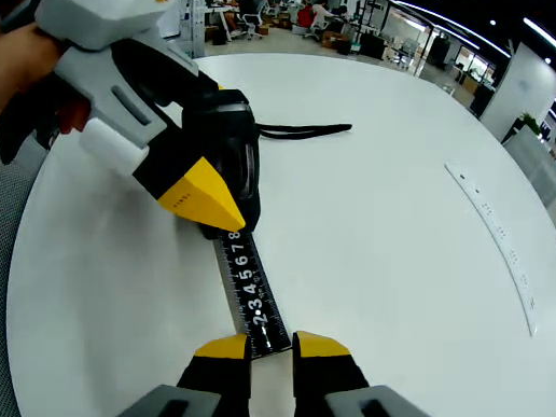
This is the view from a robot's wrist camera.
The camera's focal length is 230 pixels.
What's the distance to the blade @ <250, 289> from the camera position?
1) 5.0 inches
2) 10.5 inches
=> 1
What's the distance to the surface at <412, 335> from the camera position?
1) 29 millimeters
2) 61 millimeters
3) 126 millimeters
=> 3
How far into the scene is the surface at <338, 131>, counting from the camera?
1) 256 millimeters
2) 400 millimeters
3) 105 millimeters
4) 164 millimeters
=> 1
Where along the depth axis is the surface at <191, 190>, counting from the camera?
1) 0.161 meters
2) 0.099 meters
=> 2
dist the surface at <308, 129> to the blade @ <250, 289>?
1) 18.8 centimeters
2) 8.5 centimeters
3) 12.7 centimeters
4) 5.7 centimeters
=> 1
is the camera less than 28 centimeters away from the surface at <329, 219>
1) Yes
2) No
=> 1
